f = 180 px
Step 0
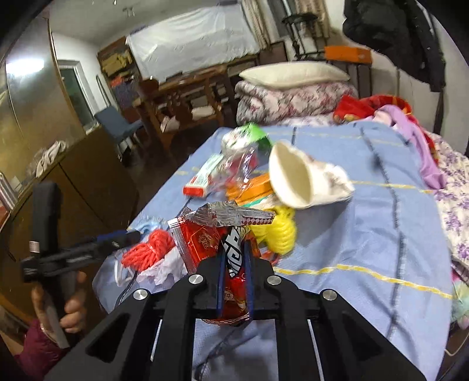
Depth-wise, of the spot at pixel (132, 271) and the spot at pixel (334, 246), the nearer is the spot at pixel (334, 246).
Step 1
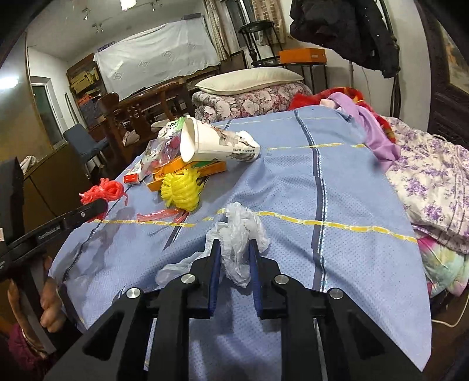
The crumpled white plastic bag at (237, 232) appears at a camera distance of 12.5cm.
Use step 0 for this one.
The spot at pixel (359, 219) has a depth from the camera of 17.2cm.
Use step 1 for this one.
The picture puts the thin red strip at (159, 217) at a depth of 20.0cm.
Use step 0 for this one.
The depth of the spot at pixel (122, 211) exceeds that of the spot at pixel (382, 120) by 59.0cm.
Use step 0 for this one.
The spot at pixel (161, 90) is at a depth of 80.1cm.
